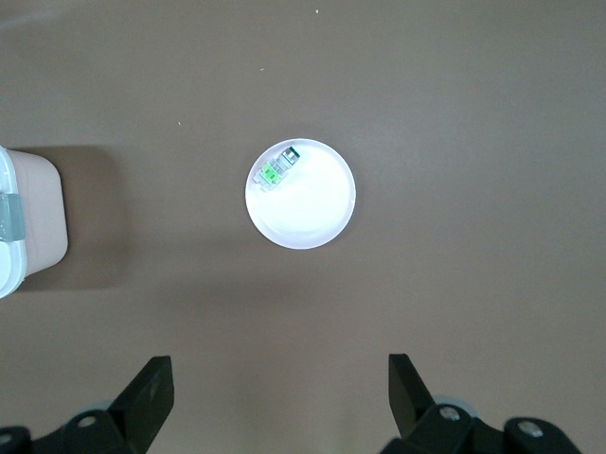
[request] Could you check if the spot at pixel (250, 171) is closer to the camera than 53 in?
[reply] Yes
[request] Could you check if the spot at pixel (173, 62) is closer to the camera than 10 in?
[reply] No
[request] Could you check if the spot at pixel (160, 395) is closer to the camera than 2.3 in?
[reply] No
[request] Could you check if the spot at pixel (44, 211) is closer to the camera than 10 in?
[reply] No
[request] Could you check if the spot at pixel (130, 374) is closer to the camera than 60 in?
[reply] Yes
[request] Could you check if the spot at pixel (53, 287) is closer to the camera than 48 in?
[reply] Yes
